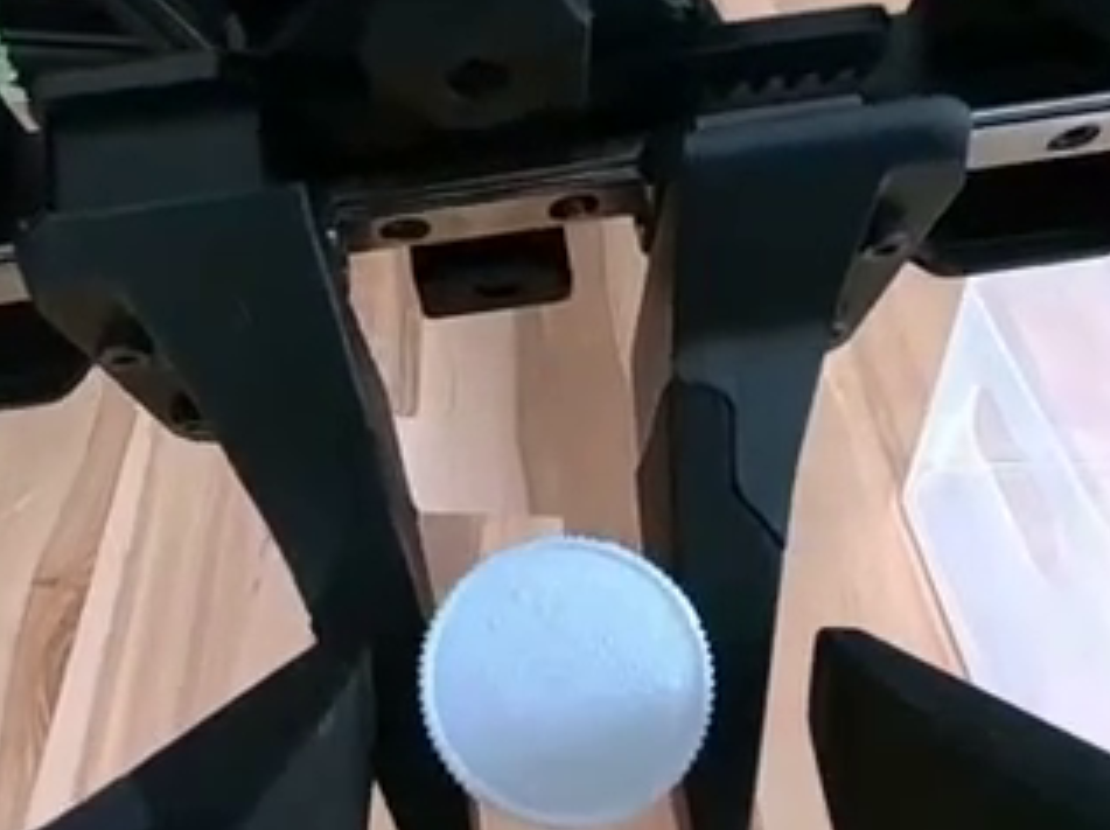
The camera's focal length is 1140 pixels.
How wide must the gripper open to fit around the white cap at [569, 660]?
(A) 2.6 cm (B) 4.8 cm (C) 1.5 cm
(A)
